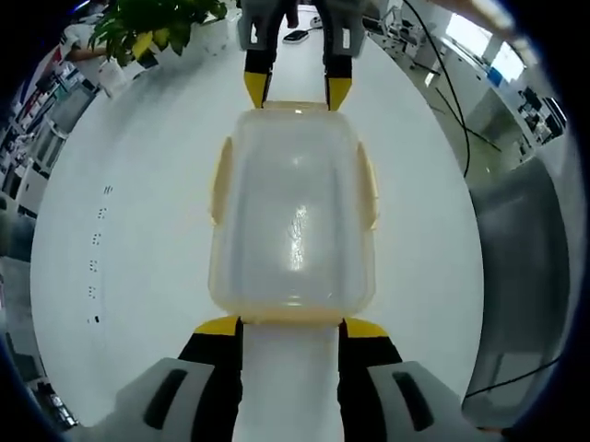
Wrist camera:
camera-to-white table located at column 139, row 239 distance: 0.19 m
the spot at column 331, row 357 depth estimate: 0.16 m
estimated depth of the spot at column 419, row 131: 0.25 m
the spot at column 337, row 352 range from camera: 0.16 m
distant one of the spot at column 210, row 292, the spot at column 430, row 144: the spot at column 430, row 144
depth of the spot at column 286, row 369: 0.15 m
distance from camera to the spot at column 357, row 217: 0.18 m
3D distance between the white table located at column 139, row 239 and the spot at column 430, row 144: 0.45 m
